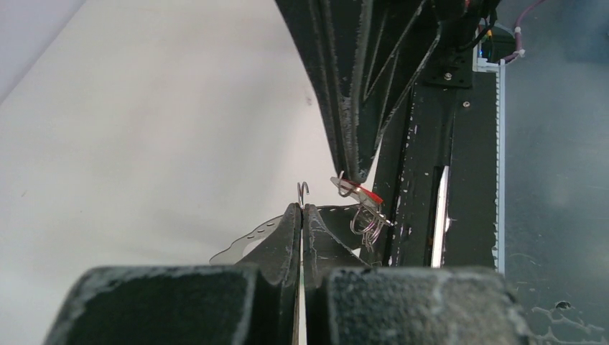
Prompt: Guess how far the surface at (52,34) is from the lens. (in metres)
Response: approx. 0.650m

Prompt: Guess how far the surface at (214,107) is from the lens. (in metres)
Response: approx. 0.514m

Prompt: Guess how far the surface at (281,26) is from the lens. (in metres)
Response: approx. 0.582m

